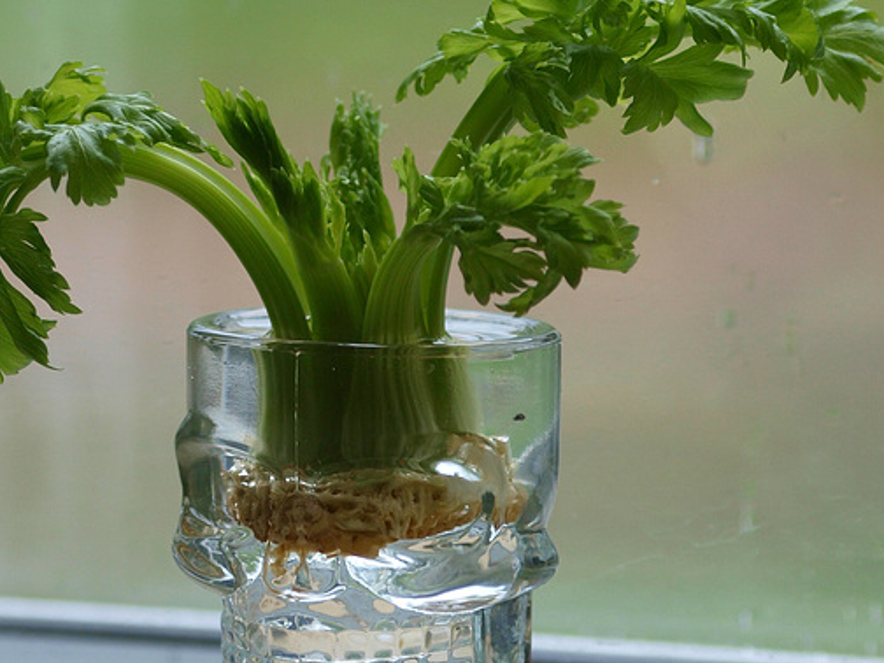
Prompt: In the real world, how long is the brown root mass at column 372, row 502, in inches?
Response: I'd put the brown root mass at column 372, row 502 at 2.3 in.

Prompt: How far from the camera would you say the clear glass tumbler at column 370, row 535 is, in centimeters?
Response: About 44.9 cm from the camera.

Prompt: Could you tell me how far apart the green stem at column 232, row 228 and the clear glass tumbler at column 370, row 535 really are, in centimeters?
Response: It's about 7.1 cm.

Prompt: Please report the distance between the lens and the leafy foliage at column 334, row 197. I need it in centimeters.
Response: Approximately 46.7 cm.

